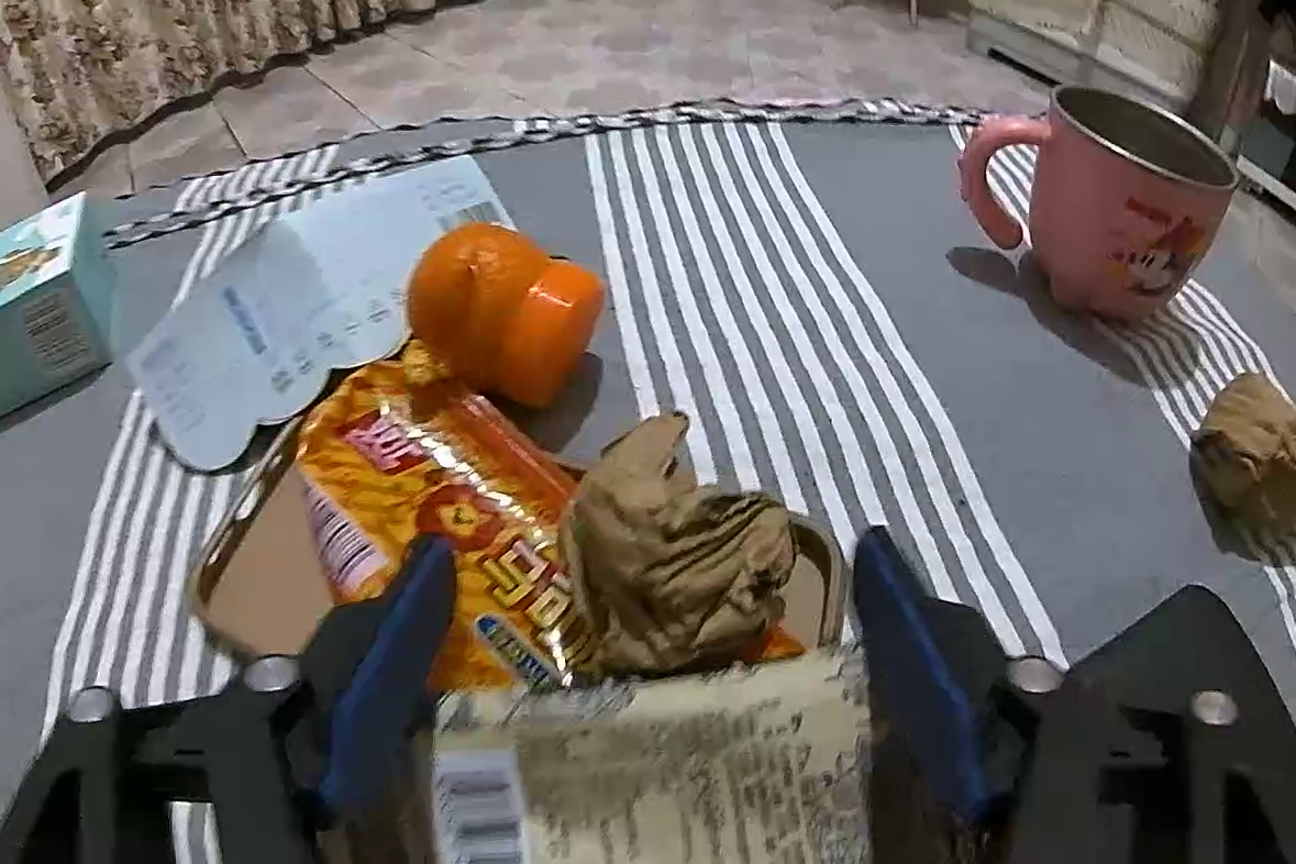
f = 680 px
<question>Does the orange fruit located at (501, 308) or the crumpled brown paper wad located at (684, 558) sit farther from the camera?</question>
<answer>the orange fruit</answer>
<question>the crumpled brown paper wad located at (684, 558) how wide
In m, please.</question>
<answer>0.043 m</answer>
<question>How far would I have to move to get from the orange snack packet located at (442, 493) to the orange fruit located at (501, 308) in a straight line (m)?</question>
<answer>0.047 m</answer>
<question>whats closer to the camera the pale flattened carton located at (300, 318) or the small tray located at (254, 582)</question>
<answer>the small tray</answer>
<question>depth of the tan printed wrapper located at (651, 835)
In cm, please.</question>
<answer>9.3 cm</answer>
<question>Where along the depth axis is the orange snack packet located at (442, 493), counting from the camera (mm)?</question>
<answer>153 mm</answer>
